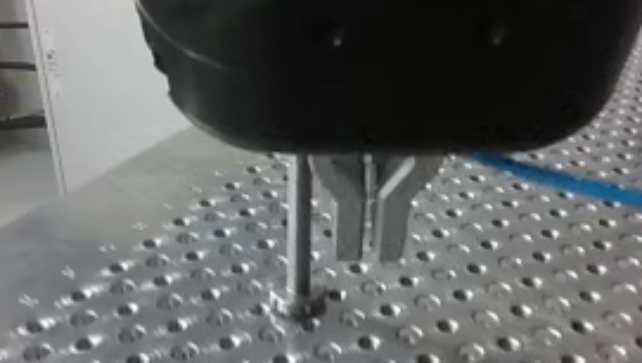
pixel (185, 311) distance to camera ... 0.244 m
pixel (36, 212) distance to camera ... 0.307 m
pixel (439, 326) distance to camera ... 0.243 m
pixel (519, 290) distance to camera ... 0.261 m
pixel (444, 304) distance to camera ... 0.252 m
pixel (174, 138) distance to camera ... 0.387 m
